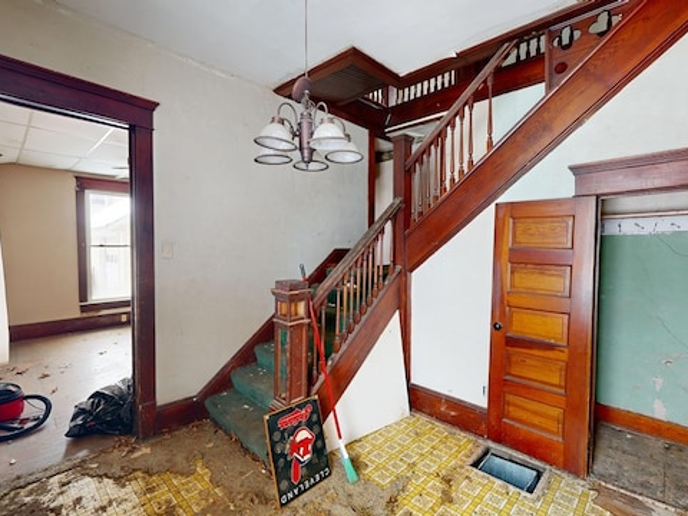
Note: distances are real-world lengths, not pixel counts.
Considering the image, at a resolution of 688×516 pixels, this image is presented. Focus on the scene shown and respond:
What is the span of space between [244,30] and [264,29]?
6.2 inches

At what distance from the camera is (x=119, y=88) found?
8.46 feet

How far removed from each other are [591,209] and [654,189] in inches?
13.0

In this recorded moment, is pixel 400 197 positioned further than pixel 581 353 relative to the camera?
Yes

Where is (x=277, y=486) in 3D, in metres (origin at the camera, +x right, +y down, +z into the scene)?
(-0.39, 1.36, 1.96)

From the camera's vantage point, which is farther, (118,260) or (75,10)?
(118,260)

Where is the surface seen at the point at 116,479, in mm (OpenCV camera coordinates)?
(-1508, 1475, 2234)

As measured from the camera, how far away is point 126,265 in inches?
272

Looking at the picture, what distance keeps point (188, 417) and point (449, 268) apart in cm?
265

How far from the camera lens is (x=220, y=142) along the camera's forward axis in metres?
3.09

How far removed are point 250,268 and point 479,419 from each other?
2489mm

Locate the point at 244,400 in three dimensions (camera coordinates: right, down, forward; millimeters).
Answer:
(-886, 1278, 2968)

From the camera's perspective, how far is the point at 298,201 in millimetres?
3700

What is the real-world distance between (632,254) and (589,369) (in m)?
1.40

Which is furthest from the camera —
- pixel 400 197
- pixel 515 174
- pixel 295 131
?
pixel 400 197

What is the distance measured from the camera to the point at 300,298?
7.75 ft

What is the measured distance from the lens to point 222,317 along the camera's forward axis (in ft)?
10.4

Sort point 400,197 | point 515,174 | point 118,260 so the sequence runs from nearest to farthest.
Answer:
point 515,174, point 400,197, point 118,260

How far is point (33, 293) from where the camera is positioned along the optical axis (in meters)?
5.54

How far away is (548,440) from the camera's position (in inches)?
91.0

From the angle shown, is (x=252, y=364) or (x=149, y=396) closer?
(x=149, y=396)

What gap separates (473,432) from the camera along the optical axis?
106 inches

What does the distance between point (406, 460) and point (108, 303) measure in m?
6.46
